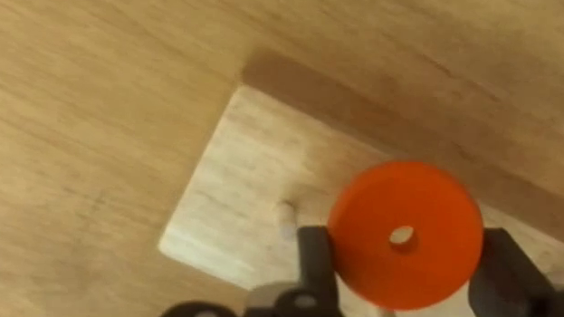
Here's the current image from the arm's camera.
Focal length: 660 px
lens-to-pixel column 318, row 148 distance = 0.18 metres
closest to lens, pixel column 27, row 1 or pixel column 328, row 286 = Pixel column 328, row 286
sensor-to-pixel column 515, row 133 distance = 0.19 metres
straight-line distance pixel column 318, row 148 to pixel column 546, row 99 = 0.07 metres
measured depth of pixel column 174, row 249 = 0.19 metres
sensor-to-pixel column 499, row 28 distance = 0.18 metres
pixel column 546, row 99 z distance from camera = 0.19 metres
